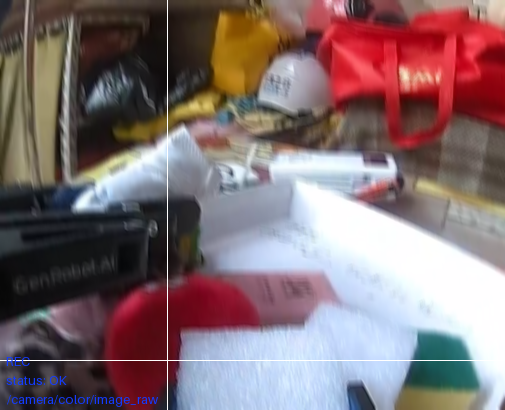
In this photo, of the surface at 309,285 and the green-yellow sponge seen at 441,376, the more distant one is the surface at 309,285.
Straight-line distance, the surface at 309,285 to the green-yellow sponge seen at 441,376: 91 millimeters.
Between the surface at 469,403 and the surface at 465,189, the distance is 566 millimeters.
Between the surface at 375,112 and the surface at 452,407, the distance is 614 millimeters.
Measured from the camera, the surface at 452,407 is 145 millimeters away.
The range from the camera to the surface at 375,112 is 676 millimeters.
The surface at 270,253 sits 302 millimeters from the camera.
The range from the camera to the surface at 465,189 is 615 millimeters.
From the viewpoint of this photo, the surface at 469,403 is 144 millimeters away.
